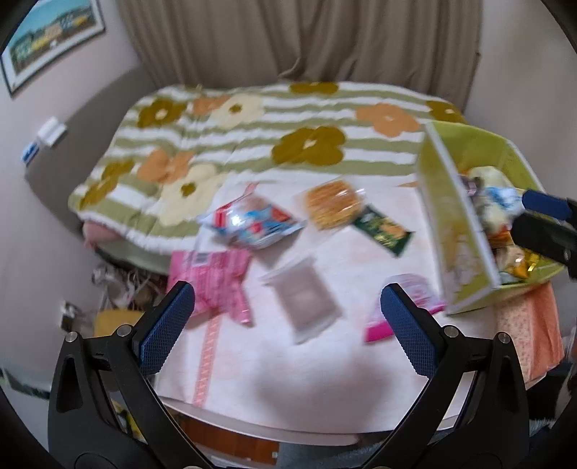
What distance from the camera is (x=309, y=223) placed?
366 millimetres

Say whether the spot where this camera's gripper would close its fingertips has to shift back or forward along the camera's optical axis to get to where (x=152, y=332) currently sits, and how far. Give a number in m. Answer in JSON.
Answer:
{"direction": "back", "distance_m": 0.065}

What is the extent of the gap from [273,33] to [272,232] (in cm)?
123.4

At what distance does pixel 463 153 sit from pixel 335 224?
1.023 ft

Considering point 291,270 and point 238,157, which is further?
point 238,157

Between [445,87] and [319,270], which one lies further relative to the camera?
[445,87]

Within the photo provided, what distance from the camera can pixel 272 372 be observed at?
241 mm

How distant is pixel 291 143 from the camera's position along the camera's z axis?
78.2cm

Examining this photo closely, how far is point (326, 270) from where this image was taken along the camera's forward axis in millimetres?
318

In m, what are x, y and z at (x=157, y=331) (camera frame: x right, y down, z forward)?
(-0.052, 0.043, 0.069)

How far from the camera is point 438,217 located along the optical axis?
289 millimetres

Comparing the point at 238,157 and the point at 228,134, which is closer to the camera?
the point at 238,157

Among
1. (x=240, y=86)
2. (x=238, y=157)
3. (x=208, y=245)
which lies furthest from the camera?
(x=240, y=86)

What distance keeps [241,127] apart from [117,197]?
58.4 cm

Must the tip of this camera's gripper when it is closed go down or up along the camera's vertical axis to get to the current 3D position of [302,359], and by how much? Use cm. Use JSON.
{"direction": "down", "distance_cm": 14.3}

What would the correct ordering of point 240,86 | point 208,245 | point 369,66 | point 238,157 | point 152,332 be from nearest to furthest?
point 152,332 → point 208,245 → point 238,157 → point 369,66 → point 240,86

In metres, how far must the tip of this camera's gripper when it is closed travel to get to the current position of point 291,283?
0.16

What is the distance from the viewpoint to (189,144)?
2.814 feet

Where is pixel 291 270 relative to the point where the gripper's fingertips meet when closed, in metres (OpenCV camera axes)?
(0.005, 0.030, 0.167)

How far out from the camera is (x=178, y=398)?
22.0 cm

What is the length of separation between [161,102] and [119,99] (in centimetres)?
28.2

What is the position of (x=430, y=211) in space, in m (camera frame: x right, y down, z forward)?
(0.243, -0.017, 0.324)

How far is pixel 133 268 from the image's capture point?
37.63 inches

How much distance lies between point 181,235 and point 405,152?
806 mm

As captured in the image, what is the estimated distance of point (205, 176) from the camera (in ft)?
2.36

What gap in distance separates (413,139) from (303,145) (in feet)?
1.49

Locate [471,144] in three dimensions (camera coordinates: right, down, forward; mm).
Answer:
(372, -156, 313)
